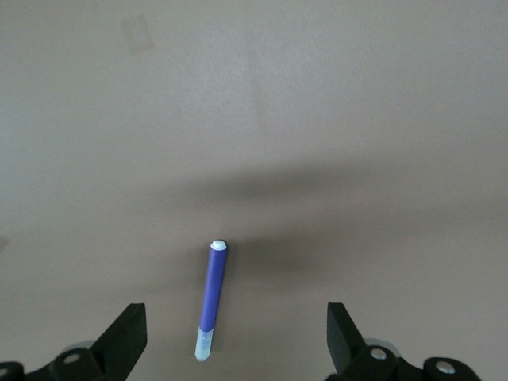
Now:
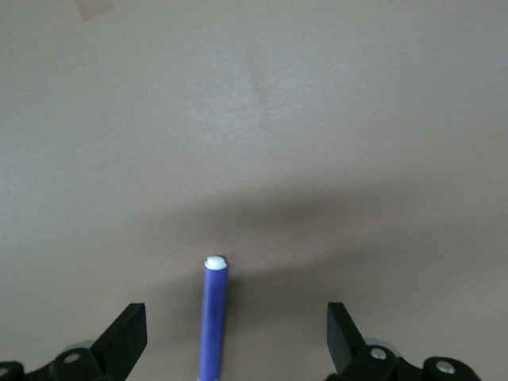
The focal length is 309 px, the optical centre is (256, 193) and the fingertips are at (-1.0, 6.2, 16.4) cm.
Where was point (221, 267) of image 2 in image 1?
[223, 248]
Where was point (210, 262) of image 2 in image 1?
[213, 244]
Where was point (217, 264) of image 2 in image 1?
[219, 246]
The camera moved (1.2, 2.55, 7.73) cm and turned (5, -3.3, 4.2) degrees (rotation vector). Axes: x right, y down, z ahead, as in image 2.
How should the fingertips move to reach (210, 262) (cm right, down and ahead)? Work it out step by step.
Same point in image 1: (213, 244)
Lens distortion: small
With the camera's turn undone = (213, 244) rotated by (-5, 3.3, -4.2) degrees = (235, 274)
Shift in x = 235 - 210 = 25 px
Pixels from centre = 235 - 256 = -21 px
Depth = (focal length * move right - pixels from centre * move ahead) / shift = (309 * 1.2 - (-21) * 7.73) / 25 = (370.8 - (-162.33)) / 25 = 533.13 / 25 = 21.3 cm
Right of the camera = (x - centre x) * depth / focal length = (210 - 256) * 21.3 / 309 = -3.2 cm
Down from the camera = (y - centre y) * depth / focal length = (262 - 193) * 21.3 / 309 = 4.8 cm
Offset = (right, down, depth) - fingertips = (-3.2, 4.8, 21.3) - (-1.0, 6.2, 16.4) = (-2.2, -1.4, 4.9) cm
Between the fingers? no
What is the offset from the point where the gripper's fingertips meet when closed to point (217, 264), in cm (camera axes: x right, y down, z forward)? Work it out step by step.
Same point in image 1: (219, 246)
Lens distortion: small
With the camera's turn undone = (219, 246) rotated by (-5, 3.3, -4.2) degrees = (241, 276)
Shift in x = 241 - 217 = 24 px
Pixels from centre = 241 - 256 = -15 px
Depth = (focal length * move right - pixels from centre * move ahead) / shift = (309 * 1.2 - (-15) * 7.73) / 24 = (370.8 - (-115.95)) / 24 = 486.75 / 24 = 20.3 cm
Right of the camera = (x - centre x) * depth / focal length = (217 - 256) * 20.3 / 309 = -2.6 cm
Down from the camera = (y - centre y) * depth / focal length = (264 - 193) * 20.3 / 309 = 4.7 cm
Offset = (right, down, depth) - fingertips = (-2.6, 4.7, 20.3) - (-1.0, 6.2, 16.4) = (-1.6, -1.5, 3.9) cm
Between the fingers? no
